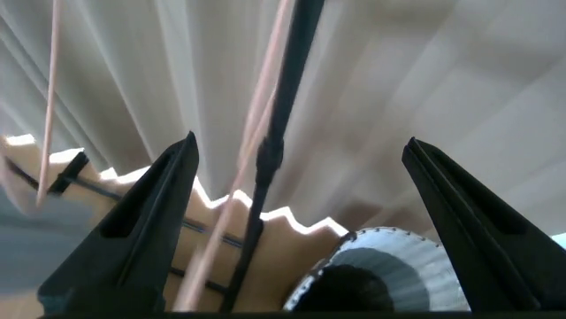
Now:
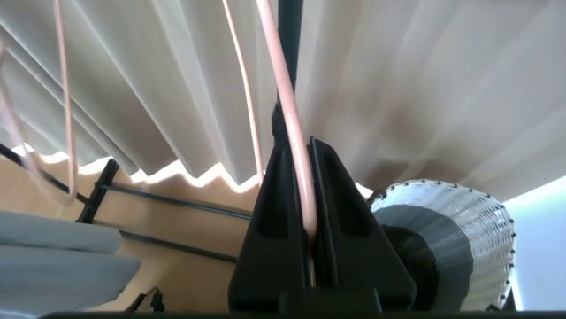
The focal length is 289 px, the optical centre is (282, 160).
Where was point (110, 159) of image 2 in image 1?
[81, 151]
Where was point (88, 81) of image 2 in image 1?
[73, 72]
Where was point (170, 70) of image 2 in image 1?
[161, 78]
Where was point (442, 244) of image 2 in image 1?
[403, 292]
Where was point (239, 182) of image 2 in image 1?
[212, 198]
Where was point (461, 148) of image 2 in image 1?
hidden
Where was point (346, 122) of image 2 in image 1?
[329, 159]
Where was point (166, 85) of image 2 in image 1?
[155, 91]
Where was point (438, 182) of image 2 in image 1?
[407, 233]
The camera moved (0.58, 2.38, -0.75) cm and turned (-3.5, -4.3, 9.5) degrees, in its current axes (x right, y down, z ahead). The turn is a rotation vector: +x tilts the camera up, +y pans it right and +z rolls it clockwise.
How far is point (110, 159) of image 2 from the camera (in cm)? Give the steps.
In image 1: (81, 151)
Lens distortion: small
With the camera's turn undone = (81, 151) rotated by (3.5, 4.3, -9.5) degrees = (111, 164)
Disparity in y = 164 - 159 = 5 px, too small to triangulate
Estimated depth: about 113.0 cm
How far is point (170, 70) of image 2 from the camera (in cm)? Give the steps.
In image 1: (161, 78)
Lens distortion: small
With the camera's turn undone = (161, 78) rotated by (3.5, 4.3, -9.5) degrees = (171, 81)
Disparity in y = 81 - 70 = 11 px
Pixels from centre = 81 - 160 = -79 px
Depth = (focal length * move down - pixels from centre * move ahead) / disparity = (289 * 2.38 - (-79) * (-0.75)) / 11 = (687.82 - 59.25) / 11 = 628.57 / 11 = 57.1 cm
